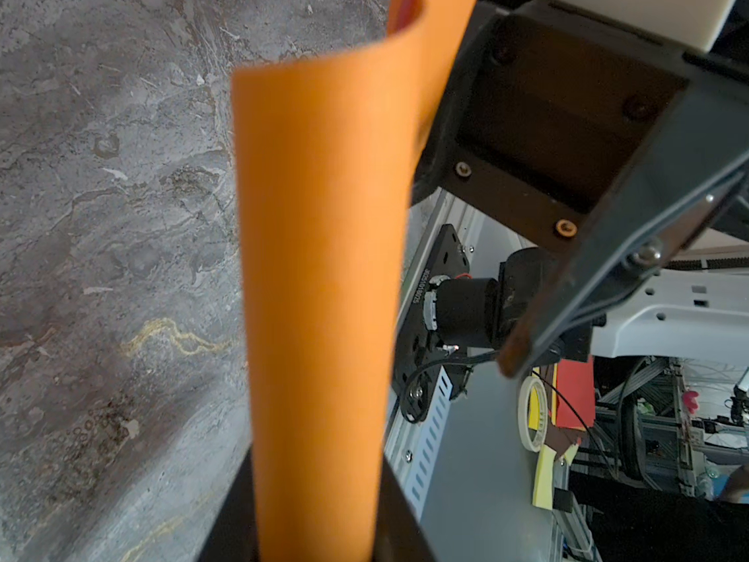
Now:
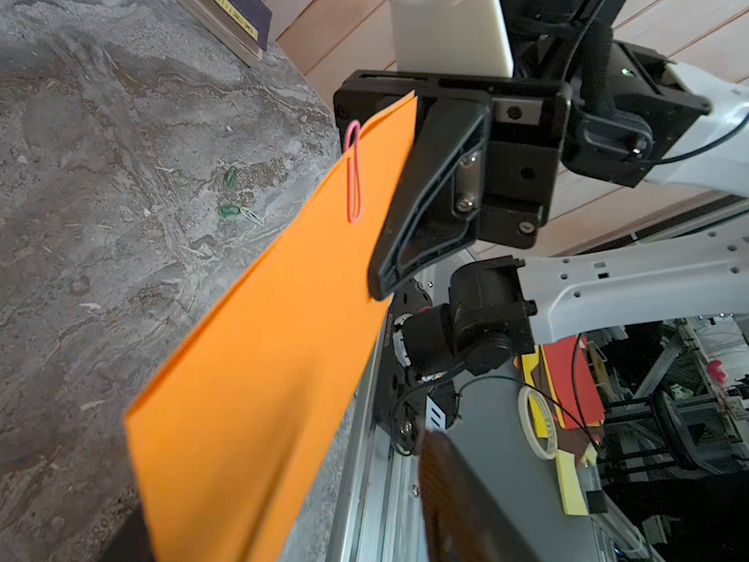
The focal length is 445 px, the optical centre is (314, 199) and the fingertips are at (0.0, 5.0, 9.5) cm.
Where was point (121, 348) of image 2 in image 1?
[142, 233]
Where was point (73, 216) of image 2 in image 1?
[114, 58]
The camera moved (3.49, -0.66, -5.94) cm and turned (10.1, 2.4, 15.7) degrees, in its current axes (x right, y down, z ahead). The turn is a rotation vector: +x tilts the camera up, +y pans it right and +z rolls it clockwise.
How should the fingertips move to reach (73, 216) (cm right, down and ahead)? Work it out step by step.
Match in image 1: (114, 58)
Lens distortion: small, but non-square pixels can throw off triangulation
Depth ≈ 29.0 cm
Right of the camera = (x − centre x) × depth ÷ focal length = (73 − 314) × 29.0 ÷ 445 = -15.7 cm
Down from the camera = (y − centre y) × depth ÷ focal length = (216 − 199) × 29.0 ÷ 445 = 1.1 cm
Offset = (right, down, depth) − fingertips = (-15.7, 1.1, 29.0) − (0.0, 5.0, 9.5) = (-15.7, -3.9, 19.5) cm
Between the fingers? no
